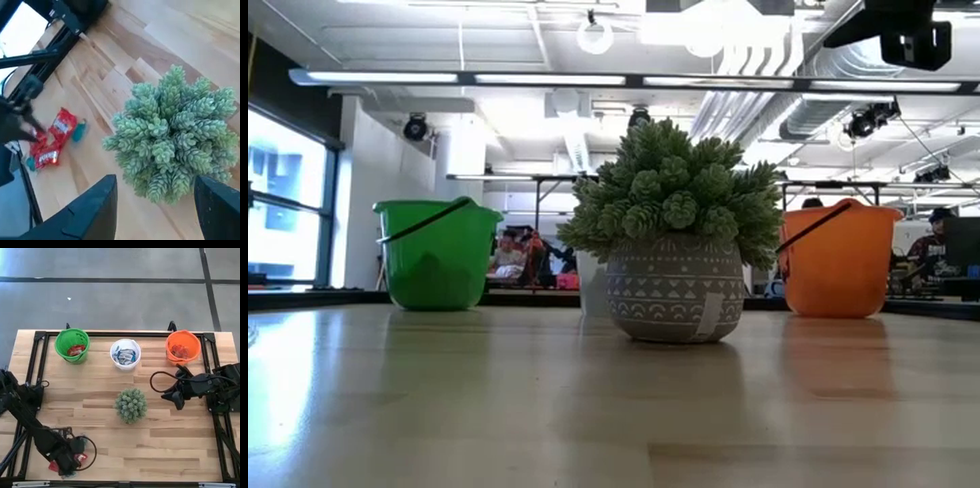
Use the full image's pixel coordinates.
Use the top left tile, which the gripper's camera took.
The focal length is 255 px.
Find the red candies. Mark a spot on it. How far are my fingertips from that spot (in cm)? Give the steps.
Where the fingertips would meet: pixel (159, 184), depth ≈ 10.9 cm
Red candies: pixel (54, 137), depth ≈ 55.1 cm
Forward = object depth - fingertip depth = 55.1 - 10.9 = 44.2 cm
Right of the fingertips ≈ -18.6 cm
Down from the fingertips ≈ -2.7 cm
Total distance = sqrt(forward^2 + right^2 + down^2) = sqrt(44.2^2 + (-18.6)^2 + (-2.7)^2) = 48.0 cm
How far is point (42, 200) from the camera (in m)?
0.527
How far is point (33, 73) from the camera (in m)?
0.687
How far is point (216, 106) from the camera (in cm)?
25.2
